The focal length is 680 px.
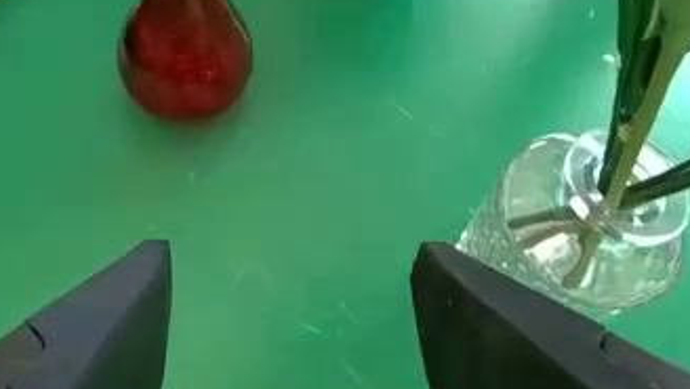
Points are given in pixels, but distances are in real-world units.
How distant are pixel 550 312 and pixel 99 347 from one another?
0.051 metres

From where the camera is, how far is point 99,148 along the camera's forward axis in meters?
0.325

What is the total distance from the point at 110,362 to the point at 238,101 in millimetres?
297

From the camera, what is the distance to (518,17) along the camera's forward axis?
42.5 centimetres

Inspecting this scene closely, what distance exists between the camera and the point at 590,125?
0.396m

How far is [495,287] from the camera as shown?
9.0cm

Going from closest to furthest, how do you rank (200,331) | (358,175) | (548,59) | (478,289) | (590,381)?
1. (590,381)
2. (478,289)
3. (200,331)
4. (358,175)
5. (548,59)

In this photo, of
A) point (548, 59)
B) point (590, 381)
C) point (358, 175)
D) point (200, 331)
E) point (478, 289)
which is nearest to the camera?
point (590, 381)

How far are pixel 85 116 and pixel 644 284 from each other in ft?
0.843

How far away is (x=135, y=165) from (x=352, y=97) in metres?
0.122

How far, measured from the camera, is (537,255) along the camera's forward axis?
266 mm

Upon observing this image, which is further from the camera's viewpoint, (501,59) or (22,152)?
(501,59)

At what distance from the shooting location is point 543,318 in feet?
0.266

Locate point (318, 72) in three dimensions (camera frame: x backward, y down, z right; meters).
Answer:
(-0.375, -0.067, -0.015)

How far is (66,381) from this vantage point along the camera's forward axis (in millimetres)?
60

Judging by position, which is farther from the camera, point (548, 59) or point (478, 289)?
point (548, 59)

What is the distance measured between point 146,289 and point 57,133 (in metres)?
0.272

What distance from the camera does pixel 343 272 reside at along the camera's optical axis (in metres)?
0.325

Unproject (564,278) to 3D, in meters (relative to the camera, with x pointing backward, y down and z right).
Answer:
(-0.265, 0.030, 0.078)

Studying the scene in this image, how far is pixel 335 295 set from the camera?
1.046 ft

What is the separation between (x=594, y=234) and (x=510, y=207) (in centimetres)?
3.1

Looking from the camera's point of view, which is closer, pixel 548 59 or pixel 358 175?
pixel 358 175

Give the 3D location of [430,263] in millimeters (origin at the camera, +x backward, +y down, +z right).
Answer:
(-100, 10, 11)
